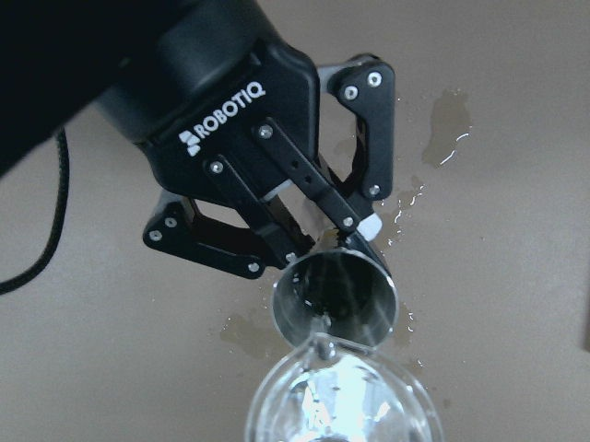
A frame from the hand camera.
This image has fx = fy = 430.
The depth of the puddle at (x=452, y=124) is 13.5 inches.
The span of the puddle at (x=452, y=124) along its longest direction is 2.4 inches.
To grasp the puddle at (x=452, y=124), the gripper must open about 1.2 inches.
